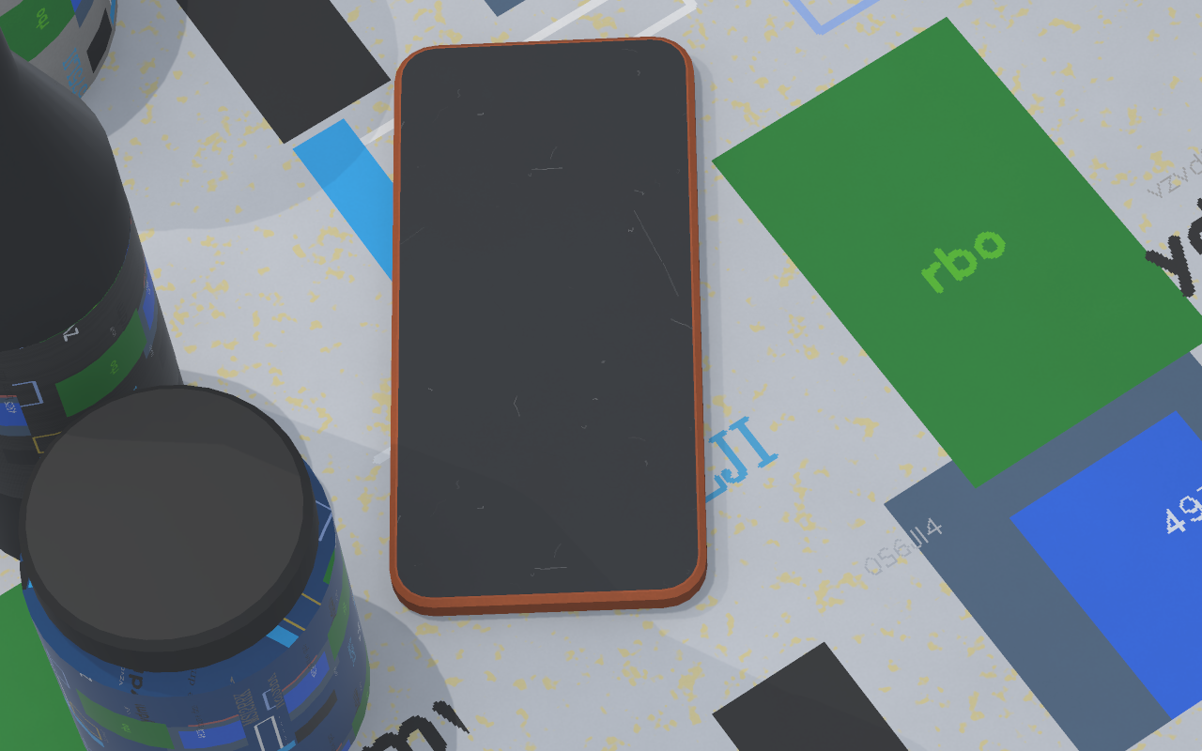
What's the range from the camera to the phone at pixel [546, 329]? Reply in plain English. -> The phone at pixel [546, 329] sits about 110 centimeters away.
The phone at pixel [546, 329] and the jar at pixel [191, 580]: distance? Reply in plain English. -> approx 16 centimeters
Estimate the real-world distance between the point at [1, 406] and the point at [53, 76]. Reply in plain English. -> It's about 14 centimeters.
